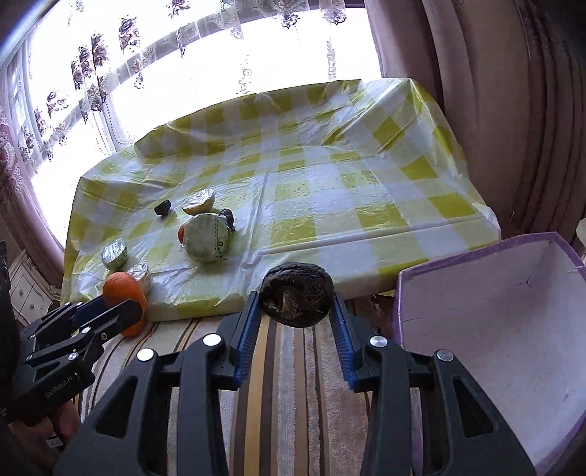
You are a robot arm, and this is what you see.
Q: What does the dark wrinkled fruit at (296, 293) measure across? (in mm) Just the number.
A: 37
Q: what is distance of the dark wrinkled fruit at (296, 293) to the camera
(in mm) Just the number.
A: 107
